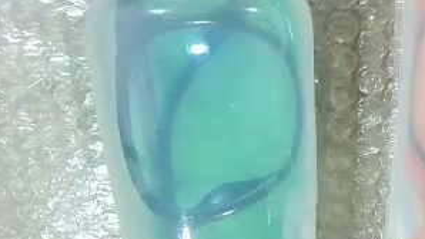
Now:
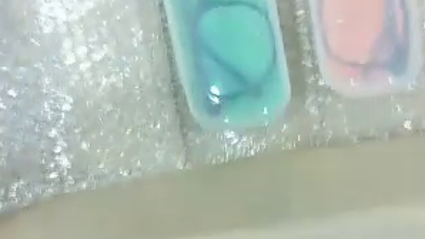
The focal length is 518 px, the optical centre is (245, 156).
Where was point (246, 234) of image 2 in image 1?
out of view
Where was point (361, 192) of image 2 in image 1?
out of view
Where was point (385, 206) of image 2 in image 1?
out of view
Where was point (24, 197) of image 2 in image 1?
out of view
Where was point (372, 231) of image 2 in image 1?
out of view
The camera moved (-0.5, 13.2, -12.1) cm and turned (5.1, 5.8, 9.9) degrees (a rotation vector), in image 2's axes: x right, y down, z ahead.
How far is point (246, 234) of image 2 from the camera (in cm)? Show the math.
Same point in image 1: out of view, so can't triangulate
Estimated depth ≈ 25.5 cm
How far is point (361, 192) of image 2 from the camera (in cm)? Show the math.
Same point in image 1: out of view, so can't triangulate
Estimated depth ≈ 27.0 cm
